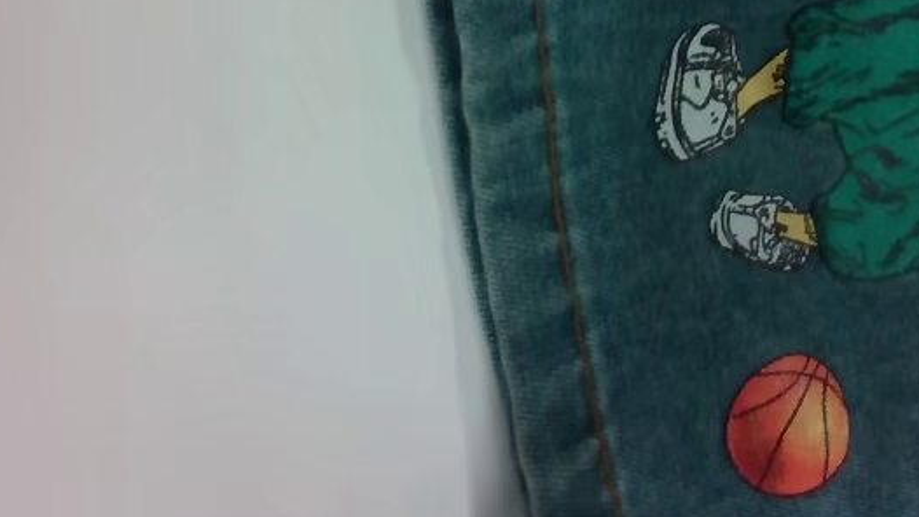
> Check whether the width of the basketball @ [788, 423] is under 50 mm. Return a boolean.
True
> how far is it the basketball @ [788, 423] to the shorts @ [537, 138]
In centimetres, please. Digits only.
7.6
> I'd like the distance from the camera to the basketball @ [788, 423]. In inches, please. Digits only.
8.0
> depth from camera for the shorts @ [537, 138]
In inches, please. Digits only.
7.2
